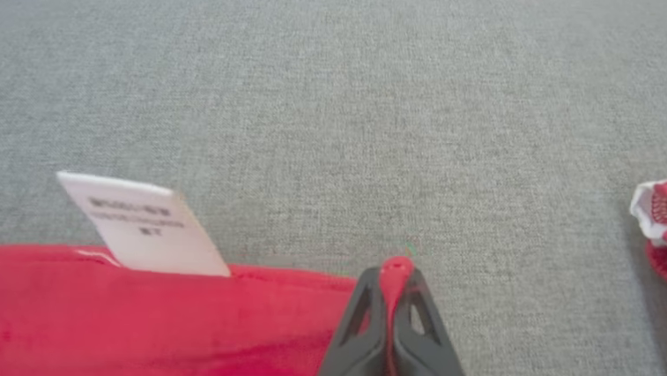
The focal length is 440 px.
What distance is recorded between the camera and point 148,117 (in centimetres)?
19.4

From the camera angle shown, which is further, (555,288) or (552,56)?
(552,56)

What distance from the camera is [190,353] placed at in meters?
0.13

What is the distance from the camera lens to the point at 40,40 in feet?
0.77

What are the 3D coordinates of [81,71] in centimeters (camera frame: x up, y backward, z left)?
(4.9, -21.6, 10.8)

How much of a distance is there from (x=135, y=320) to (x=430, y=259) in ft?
0.31

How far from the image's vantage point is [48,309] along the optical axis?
14.1cm

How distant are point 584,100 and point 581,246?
3.29 inches

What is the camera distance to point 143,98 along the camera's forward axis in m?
0.20

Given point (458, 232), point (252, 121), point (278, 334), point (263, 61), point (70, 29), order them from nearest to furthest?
point (278, 334)
point (458, 232)
point (252, 121)
point (263, 61)
point (70, 29)

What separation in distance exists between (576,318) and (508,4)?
193 mm

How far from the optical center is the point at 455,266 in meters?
0.14

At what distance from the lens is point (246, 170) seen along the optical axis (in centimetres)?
17.4

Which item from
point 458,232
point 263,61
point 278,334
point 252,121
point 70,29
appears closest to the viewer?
point 278,334

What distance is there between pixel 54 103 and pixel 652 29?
0.31m

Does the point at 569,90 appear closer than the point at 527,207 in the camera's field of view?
No

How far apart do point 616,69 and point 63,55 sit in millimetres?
264

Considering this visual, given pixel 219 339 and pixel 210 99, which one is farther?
pixel 210 99

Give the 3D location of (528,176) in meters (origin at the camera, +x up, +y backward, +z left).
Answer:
(0.005, -0.168, -0.078)

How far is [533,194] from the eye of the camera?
0.16m

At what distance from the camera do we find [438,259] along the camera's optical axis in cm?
14.7

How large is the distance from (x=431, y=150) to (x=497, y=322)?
0.08 meters

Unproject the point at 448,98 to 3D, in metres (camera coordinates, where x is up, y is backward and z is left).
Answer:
(0.040, -0.197, -0.052)
